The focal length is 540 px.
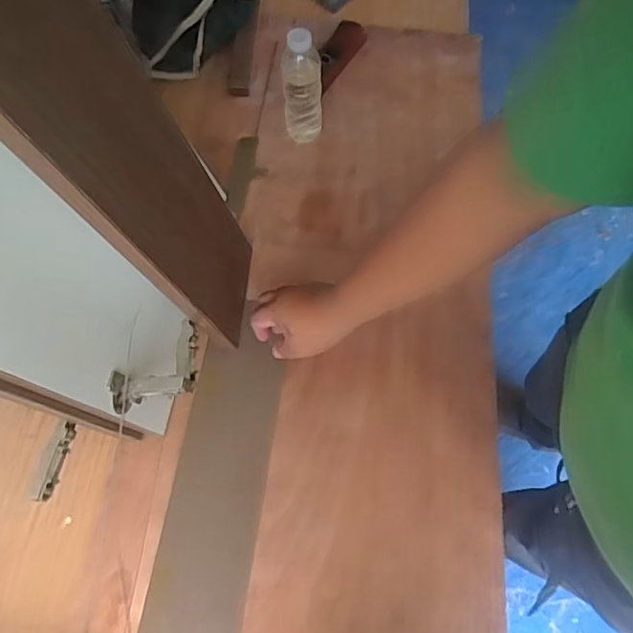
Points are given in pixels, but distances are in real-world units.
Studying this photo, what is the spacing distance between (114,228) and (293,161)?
0.43 meters

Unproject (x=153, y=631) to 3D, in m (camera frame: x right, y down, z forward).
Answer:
(-0.165, 0.318, 0.607)

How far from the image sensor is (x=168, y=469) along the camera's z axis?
667 mm

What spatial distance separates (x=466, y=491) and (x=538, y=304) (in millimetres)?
867

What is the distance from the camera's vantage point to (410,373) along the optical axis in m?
0.71

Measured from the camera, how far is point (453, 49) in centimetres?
91.8

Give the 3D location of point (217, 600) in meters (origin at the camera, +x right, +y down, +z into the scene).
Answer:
(-0.103, 0.296, 0.620)

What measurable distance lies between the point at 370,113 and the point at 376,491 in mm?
564

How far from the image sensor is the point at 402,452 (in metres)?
0.68

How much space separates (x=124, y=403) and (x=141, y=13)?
0.72 m

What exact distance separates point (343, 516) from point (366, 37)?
29.84 inches

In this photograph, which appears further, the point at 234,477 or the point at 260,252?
the point at 260,252

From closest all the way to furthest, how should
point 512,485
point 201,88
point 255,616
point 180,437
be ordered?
point 255,616
point 180,437
point 201,88
point 512,485

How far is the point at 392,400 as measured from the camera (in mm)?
697

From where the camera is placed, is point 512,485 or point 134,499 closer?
point 134,499

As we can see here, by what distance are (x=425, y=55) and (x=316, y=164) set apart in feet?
1.01

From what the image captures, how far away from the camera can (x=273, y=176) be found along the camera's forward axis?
0.82 metres

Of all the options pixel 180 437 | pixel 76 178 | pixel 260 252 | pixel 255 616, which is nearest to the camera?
pixel 76 178

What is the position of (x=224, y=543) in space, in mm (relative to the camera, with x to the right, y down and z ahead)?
(-100, 247, 640)

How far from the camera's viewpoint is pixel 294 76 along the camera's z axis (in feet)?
2.38

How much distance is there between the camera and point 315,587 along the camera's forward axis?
62.3 cm

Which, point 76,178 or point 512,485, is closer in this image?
point 76,178

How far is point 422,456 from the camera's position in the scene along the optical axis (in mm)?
676
